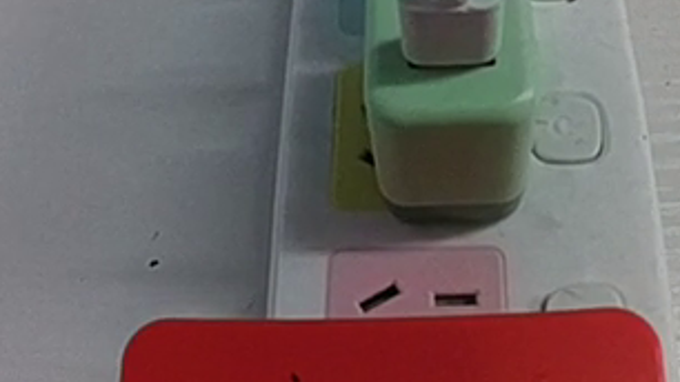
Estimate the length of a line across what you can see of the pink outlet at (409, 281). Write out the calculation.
True size: about 3.3 cm
Endpoints: (328, 285), (506, 277)
Size in pixels = sqrt((506 - 328)^2 + (285 - 277)^2) = 178 px
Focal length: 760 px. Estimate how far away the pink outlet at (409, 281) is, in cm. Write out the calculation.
Depth = focal length * true size / size in pixels = 760 * 3.3 / 178 = 14.1 cm
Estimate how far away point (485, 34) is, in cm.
11.6
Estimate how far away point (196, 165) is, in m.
0.188
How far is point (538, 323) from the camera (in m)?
0.081
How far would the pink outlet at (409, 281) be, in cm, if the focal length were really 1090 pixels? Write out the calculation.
Depth = focal length * true size / size in pixels = 1090 * 3.3 / 178 = 20.2 cm
